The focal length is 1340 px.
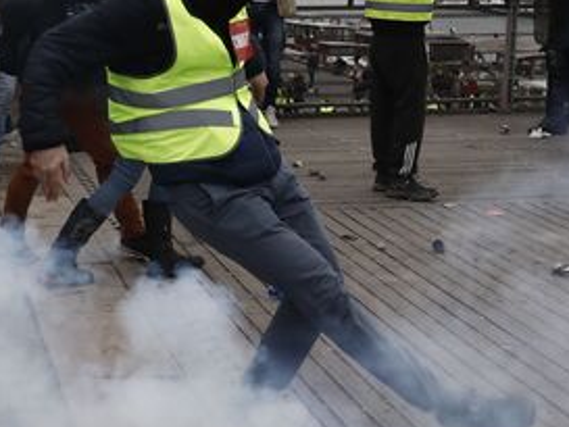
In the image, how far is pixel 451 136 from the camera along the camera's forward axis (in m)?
11.3

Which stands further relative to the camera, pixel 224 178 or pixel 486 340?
pixel 486 340

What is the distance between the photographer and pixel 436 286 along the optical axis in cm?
646

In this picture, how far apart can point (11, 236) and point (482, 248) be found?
8.27 feet

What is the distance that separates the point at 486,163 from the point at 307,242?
5.93m

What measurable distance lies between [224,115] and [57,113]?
505 millimetres

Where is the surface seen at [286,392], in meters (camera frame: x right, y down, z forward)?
(0.01, 0.64, 4.83)

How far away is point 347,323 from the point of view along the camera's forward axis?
13.6ft

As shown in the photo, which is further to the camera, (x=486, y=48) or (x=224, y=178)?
(x=486, y=48)

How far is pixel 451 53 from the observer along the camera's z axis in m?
13.2

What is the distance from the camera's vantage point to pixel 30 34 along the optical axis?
6.67m

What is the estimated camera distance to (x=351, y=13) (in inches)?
505

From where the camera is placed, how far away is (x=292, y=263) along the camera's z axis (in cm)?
403

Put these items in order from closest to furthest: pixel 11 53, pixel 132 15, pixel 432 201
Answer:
pixel 132 15 → pixel 11 53 → pixel 432 201

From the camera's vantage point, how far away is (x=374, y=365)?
420 cm

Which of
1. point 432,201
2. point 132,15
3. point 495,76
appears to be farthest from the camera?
point 495,76

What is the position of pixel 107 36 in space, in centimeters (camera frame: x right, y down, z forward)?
(-52, -52, 389)

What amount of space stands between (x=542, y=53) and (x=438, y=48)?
4.22 ft

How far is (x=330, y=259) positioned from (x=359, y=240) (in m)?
3.04

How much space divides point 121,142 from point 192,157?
0.27m

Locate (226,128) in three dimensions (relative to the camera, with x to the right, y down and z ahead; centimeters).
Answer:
(-17, -26, 401)

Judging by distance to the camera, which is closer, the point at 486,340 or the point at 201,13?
the point at 201,13

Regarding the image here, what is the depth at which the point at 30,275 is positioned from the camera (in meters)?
6.16
